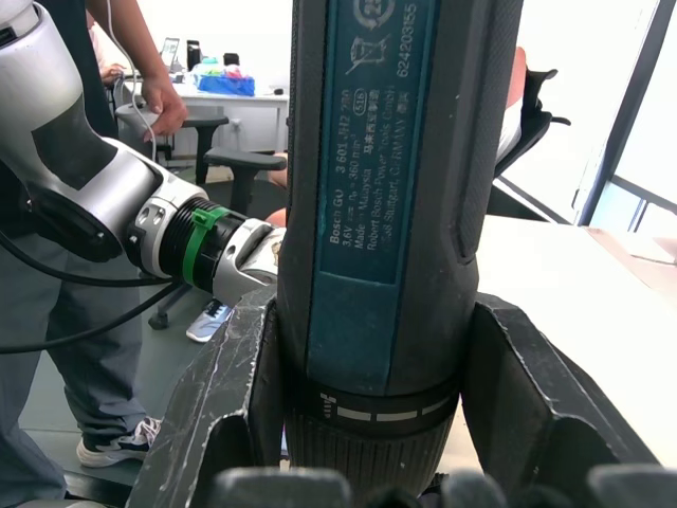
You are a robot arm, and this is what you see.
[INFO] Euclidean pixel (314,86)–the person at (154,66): 89.7 cm
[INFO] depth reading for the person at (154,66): 81.0 cm
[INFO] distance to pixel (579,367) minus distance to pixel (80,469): -90.9 cm
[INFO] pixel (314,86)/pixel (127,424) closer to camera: Pixel (314,86)
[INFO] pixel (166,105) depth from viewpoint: 84.4 cm
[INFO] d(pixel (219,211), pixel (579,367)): 23.3 cm
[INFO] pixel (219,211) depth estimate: 26.3 cm
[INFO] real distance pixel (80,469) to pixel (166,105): 85.8 cm
